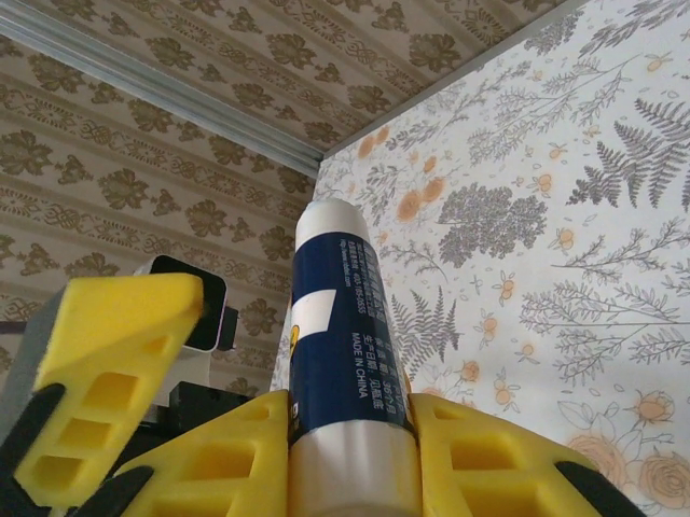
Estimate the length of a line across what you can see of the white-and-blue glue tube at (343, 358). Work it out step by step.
Physical size ≈ 2.3 cm
Edge pixels: (291, 358), (397, 358)
Apparent size = 397 - 291 = 106 px
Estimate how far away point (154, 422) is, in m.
0.172
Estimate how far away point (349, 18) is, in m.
0.513
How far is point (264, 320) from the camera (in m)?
0.765
